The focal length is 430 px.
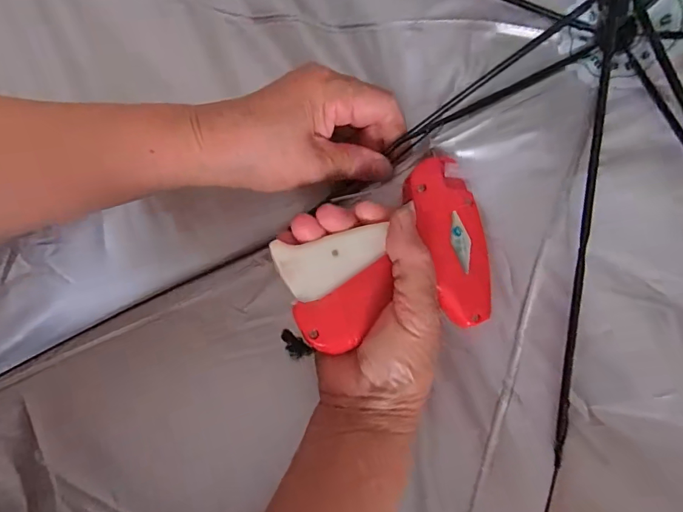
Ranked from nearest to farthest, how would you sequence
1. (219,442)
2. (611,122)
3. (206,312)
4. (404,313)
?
(404,313) < (611,122) < (219,442) < (206,312)

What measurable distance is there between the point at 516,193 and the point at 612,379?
0.12 m

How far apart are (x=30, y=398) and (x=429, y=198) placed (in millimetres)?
287

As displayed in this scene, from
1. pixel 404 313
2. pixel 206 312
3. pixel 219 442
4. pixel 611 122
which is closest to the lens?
pixel 404 313

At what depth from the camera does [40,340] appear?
298mm

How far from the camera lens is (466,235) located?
0.25 metres

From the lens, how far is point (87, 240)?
0.30 meters

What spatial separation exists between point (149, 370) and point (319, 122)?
20.3 centimetres

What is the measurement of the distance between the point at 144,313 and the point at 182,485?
12.3 cm

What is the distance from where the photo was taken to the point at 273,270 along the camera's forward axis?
1.058 feet

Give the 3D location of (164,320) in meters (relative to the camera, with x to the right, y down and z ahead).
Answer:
(-0.130, 0.047, 0.316)

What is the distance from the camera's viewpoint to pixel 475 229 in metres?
0.26

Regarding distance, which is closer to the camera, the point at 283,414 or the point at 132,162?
the point at 132,162

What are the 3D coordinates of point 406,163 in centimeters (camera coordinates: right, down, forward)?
(4.2, -6.1, 28.3)

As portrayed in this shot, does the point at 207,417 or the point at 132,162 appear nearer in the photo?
the point at 132,162

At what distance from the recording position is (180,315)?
1.043 ft

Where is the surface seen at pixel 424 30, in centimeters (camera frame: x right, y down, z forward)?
(5.5, -14.9, 28.5)

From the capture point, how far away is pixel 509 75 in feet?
0.88

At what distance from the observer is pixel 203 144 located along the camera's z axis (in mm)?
231

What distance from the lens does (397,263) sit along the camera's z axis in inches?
9.08

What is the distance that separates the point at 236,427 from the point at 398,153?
20.6 centimetres

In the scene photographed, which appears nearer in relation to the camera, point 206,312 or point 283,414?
point 283,414

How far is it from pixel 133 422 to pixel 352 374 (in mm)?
153
